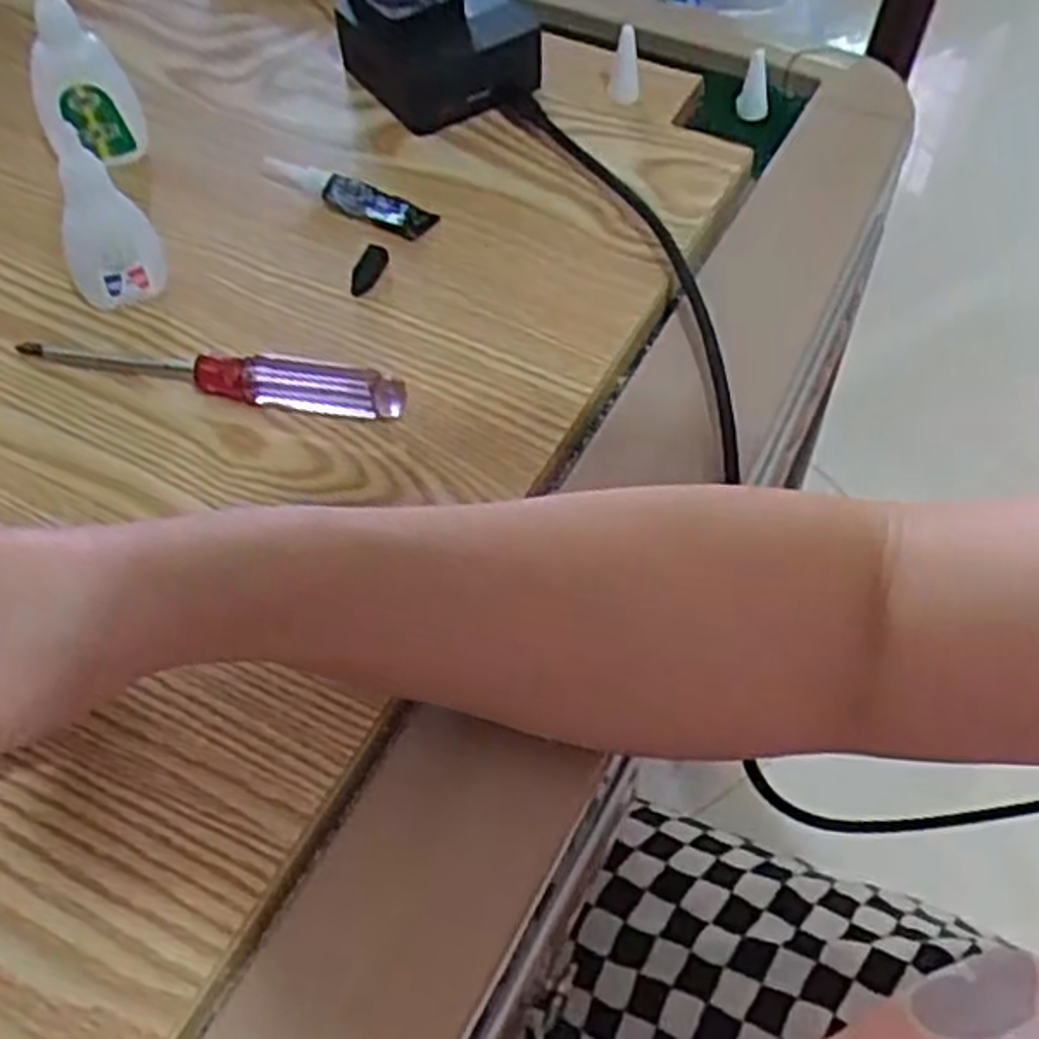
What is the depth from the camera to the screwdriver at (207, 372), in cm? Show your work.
Edge pixels: (16, 346), (407, 401)
True span across the line of sight: about 14.8 cm
Span in pixels = sqrt((407 - 16)^2 + (401 - 346)^2) = 395 px
Focal length: about 1070 px
Depth = focal length * true span / span in pixels = 1070 * 14.8 / 395 = 40.1 cm
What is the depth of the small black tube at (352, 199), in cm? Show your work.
Edge pixels: (265, 159), (428, 230)
True span across the line of sight: about 7.7 cm
Span in pixels = sqrt((428 - 265)^2 + (230 - 159)^2) = 178 px
Depth = focal length * true span / span in pixels = 1070 * 7.7 / 178 = 46.3 cm
